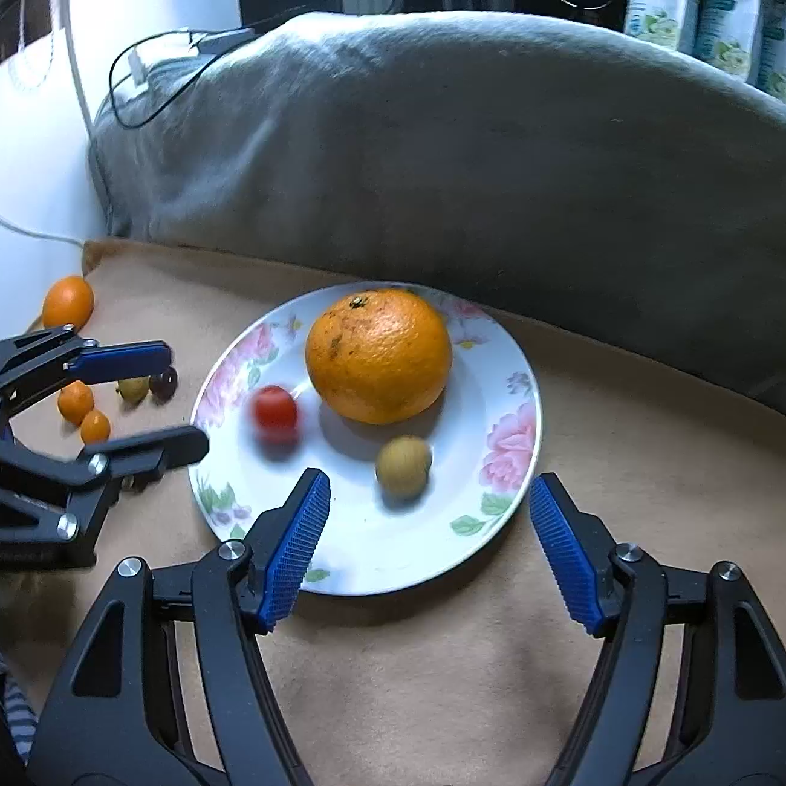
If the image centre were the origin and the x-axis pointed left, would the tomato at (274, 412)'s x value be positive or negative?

Positive.

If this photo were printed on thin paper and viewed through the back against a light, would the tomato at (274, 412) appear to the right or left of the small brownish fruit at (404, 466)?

Right.

